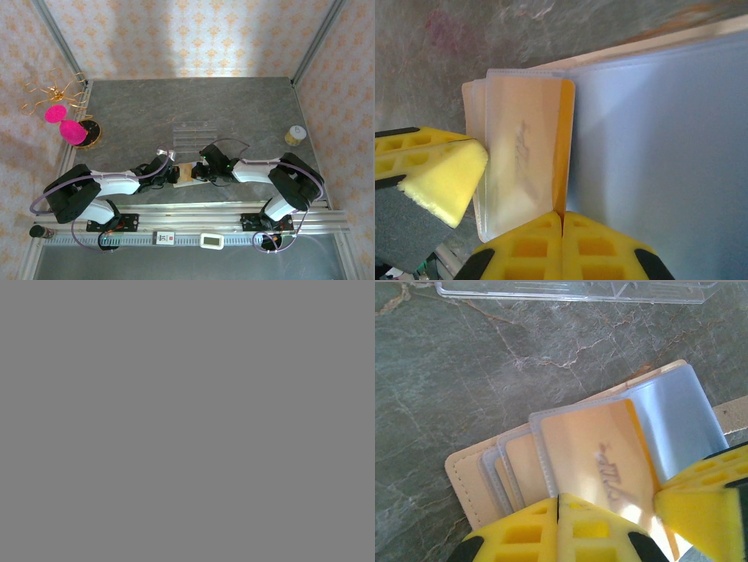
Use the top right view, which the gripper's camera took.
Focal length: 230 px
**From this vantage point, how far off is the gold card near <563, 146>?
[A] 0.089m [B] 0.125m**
A

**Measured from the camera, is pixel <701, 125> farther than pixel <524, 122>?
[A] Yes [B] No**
B

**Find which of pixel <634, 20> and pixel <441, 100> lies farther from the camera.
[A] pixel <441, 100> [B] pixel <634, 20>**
A

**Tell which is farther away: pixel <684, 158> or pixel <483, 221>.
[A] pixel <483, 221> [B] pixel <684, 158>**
A

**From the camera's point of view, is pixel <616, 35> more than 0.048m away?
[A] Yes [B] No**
A

